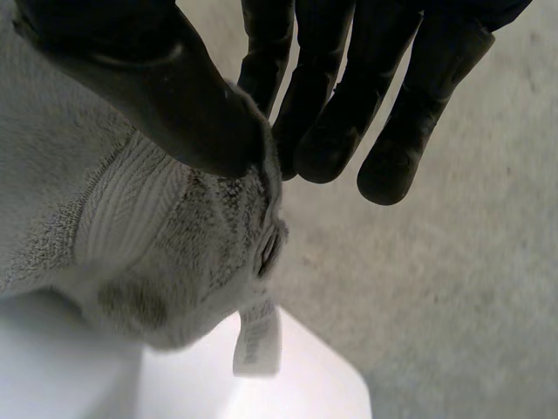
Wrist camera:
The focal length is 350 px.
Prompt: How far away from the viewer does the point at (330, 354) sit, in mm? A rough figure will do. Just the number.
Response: 667

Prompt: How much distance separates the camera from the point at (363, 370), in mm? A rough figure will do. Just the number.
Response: 688

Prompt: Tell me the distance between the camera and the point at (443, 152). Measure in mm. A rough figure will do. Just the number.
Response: 610

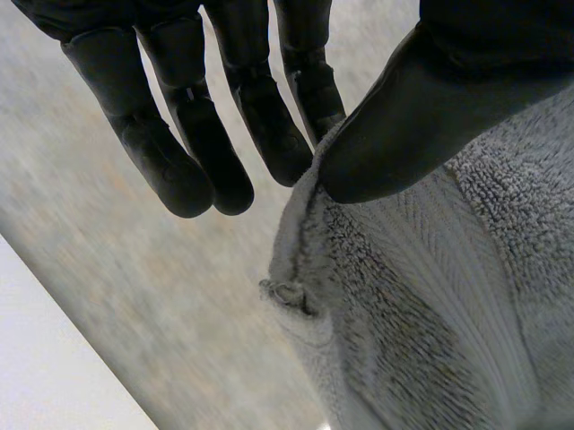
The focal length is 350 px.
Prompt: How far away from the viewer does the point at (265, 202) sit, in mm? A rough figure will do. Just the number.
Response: 682

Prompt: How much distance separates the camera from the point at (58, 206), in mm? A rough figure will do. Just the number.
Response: 654

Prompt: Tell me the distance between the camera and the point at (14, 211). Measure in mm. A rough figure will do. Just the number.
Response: 647

